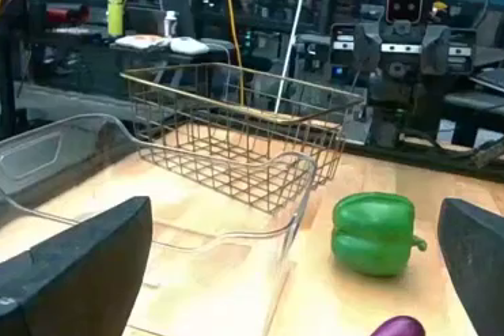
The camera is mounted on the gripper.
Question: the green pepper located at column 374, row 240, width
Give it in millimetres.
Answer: My estimate is 75 mm.

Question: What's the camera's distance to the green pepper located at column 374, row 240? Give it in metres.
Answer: Around 0.405 m.

